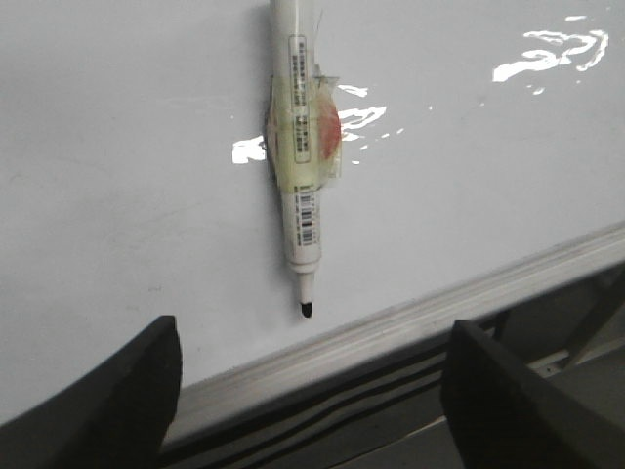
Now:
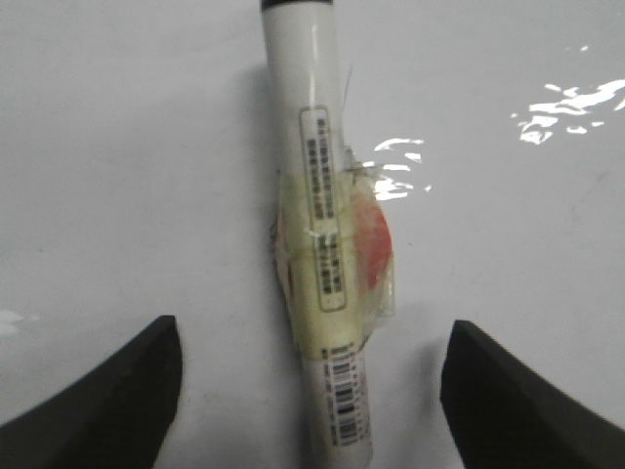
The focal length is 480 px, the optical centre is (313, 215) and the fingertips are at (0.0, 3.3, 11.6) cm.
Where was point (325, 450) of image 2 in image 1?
[293, 249]
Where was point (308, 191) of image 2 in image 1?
[291, 88]
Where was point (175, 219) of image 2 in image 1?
[201, 104]
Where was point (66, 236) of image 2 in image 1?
[130, 110]
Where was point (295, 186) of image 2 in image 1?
[283, 84]
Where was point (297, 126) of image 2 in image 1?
[286, 46]
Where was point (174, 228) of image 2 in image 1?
[200, 110]
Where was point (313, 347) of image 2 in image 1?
[289, 185]
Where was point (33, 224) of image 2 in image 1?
[108, 100]
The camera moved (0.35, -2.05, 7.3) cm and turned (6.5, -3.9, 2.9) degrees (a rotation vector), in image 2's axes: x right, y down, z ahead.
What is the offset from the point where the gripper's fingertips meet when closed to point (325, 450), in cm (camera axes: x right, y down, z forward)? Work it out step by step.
Same point in image 1: (293, 249)
Lens distortion: small
With the camera's turn undone = (293, 249) rotated by (-6.5, 3.9, -2.9) degrees = (329, 305)
Parallax in y = 305 - 450 = -145 px
Pixels from centre = 305 - 215 = 90 px
Depth = (focal length · move down - pixels from centre · move ahead) / parallax = (480 · (-2.05) - 90 · 7.3) / (-145) = (-984 - 657) / (-145) = -1641 / (-145) = 11.3 cm
Right of the camera = (x - centre x) · depth / focal length = (325 - 313) · 11.3 / 480 = 0.3 cm
Down from the camera = (y - centre y) · depth / focal length = (450 - 215) · 11.3 / 480 = 5.5 cm
From the fingertips = (right, down, depth) - fingertips = (0.3, 5.5, 11.3) - (0.0, 3.3, 11.6) = (0.3, 2.2, -0.3) cm
If I closed now, would that point be between the fingertips? no
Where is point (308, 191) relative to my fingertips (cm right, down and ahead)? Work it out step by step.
Same point in image 1: (291, 88)
Lens distortion: small
With the camera's turn undone = (291, 88) rotated by (-6.5, 3.9, -2.9) degrees = (319, 145)
Parallax in y = 145 - 191 = -46 px
Pixels from centre = 145 - 215 = -70 px
Depth = (focal length · move down - pixels from centre · move ahead) / parallax = (480 · (-2.05) - (-70) · 7.3) / (-46) = (-984 - (-511)) / (-46) = -473 / (-46) = 10.3 cm
Right of the camera = (x - centre x) · depth / focal length = (308 - 313) · 10.3 / 480 = -0.1 cm
Down from the camera = (y - centre y) · depth / focal length = (191 - 215) · 10.3 / 480 = -0.5 cm
From the fingertips = (right, down, depth) - fingertips = (-0.1, -0.5, 10.3) - (0.0, 3.3, 11.6) = (-0.1, -3.8, -1.3) cm
If I closed now, would that point be between the fingertips? no
